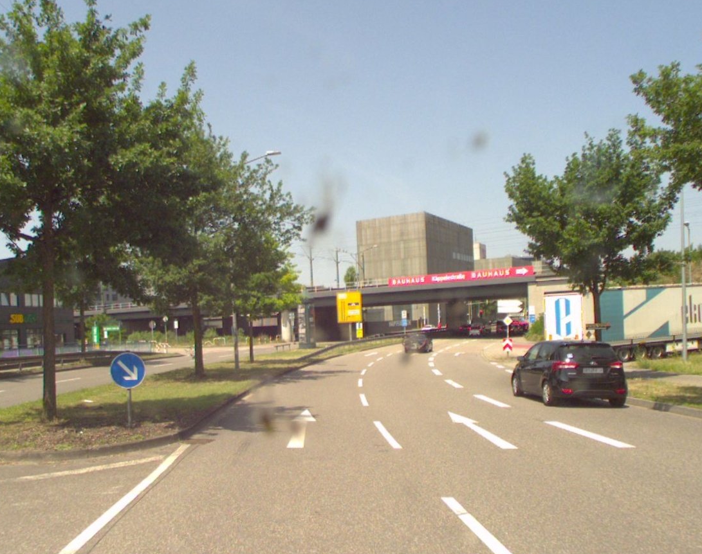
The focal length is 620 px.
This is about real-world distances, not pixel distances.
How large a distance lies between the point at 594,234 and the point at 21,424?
16.9 m

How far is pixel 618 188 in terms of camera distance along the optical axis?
68.0 ft

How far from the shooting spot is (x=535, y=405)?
1524cm

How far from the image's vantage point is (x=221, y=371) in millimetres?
27417

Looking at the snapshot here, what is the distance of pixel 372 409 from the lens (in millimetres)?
14227

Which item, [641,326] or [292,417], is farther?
[641,326]

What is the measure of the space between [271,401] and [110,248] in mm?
6079

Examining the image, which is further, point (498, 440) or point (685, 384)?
point (685, 384)

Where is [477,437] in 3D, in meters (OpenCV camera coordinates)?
(2.01, 2.61, 10.20)

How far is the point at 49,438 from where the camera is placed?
8.69 m

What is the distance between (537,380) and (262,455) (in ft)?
31.1

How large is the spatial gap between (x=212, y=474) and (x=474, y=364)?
27575mm

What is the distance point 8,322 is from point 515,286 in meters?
53.5

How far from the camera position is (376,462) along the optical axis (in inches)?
316

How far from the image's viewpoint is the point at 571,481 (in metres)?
7.03

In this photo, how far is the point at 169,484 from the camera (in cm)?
648

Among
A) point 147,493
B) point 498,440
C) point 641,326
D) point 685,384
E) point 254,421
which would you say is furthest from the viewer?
point 641,326

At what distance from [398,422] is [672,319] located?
29304mm

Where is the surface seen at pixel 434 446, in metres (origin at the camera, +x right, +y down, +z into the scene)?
(1.19, 2.52, 9.32)

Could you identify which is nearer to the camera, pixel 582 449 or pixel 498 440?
pixel 582 449

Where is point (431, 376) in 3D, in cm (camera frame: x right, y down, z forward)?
(315, 407, 2565)

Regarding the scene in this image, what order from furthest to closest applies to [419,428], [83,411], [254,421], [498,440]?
1. [83,411]
2. [254,421]
3. [419,428]
4. [498,440]

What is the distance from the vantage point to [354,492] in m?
6.28
